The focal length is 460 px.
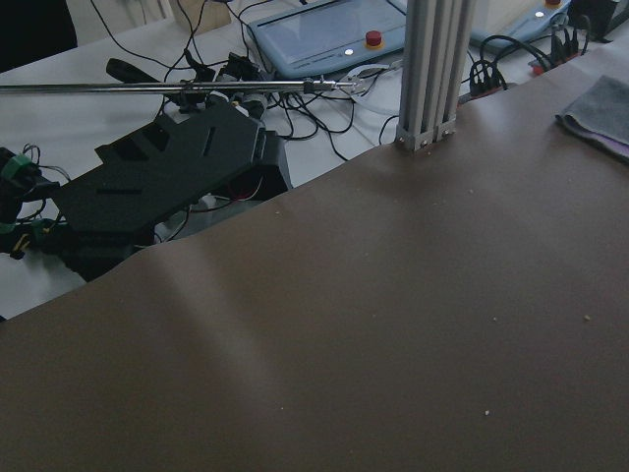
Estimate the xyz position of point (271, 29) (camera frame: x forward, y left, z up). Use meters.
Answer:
(1.043, 0.099, 0.476)

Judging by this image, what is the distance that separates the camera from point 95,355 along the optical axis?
1.455 feet

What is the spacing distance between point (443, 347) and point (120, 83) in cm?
84.6

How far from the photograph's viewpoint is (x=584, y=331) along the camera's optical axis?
433mm

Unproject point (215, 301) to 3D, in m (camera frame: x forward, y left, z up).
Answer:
(0.481, 0.104, -0.066)

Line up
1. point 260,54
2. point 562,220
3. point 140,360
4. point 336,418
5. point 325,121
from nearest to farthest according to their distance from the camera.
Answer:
point 336,418, point 140,360, point 562,220, point 325,121, point 260,54

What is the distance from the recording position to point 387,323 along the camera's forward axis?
0.45 metres

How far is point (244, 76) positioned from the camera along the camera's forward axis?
92.8 cm

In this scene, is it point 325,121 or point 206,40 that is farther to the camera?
point 206,40

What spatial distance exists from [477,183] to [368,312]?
24.2 centimetres

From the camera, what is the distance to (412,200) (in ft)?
1.86

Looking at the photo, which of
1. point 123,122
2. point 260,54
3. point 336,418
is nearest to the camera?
point 336,418

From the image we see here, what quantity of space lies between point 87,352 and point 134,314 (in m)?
0.06

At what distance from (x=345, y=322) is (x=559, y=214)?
0.952ft

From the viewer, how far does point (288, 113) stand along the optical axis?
2.845 feet

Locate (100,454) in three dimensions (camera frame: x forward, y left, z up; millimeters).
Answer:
(379, 178, -180)

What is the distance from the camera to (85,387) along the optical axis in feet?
1.38

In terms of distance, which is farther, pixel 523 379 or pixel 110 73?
pixel 110 73

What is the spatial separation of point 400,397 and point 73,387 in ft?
0.98

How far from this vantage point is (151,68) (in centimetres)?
98.3

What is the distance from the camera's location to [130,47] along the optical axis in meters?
1.05

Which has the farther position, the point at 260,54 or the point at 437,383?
the point at 260,54

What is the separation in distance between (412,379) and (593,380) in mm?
157
